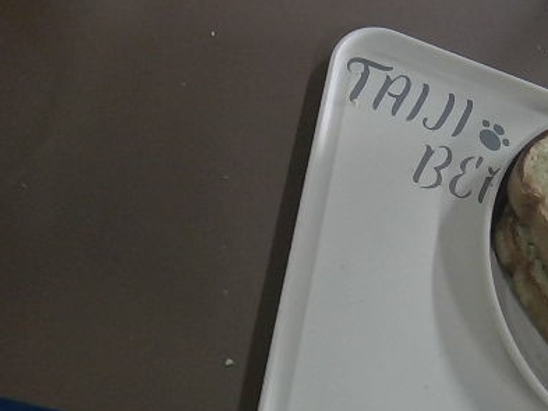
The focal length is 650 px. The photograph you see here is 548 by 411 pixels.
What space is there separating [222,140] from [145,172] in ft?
0.14

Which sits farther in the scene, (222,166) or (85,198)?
(222,166)

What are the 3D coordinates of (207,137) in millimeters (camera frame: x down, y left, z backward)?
(-35, 34, -342)

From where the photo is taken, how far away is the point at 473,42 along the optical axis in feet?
1.33

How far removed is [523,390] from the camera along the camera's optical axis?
1.081 ft

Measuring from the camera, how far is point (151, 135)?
1.100 ft

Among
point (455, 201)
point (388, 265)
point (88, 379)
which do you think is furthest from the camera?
point (455, 201)

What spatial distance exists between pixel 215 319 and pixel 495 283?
153mm

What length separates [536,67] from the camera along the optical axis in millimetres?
412

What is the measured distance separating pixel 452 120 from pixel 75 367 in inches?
9.61

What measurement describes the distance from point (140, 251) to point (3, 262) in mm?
58

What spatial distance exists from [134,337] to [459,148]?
20.9 centimetres

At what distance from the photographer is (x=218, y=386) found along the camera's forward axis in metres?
0.30

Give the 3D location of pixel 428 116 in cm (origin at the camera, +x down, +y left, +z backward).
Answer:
(-5.3, -9.1, -37.7)

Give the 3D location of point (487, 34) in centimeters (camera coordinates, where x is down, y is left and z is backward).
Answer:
(-11.1, -13.7, -41.2)

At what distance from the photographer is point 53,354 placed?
28.8cm

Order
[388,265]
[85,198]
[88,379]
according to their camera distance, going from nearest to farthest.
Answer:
[88,379] < [85,198] < [388,265]

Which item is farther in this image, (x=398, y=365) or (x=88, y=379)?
(x=398, y=365)

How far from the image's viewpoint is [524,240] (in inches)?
12.87

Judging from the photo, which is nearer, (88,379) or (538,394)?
(88,379)

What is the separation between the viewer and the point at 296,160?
349mm

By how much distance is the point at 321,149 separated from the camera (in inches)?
13.73

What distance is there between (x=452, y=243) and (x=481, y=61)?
0.13 meters
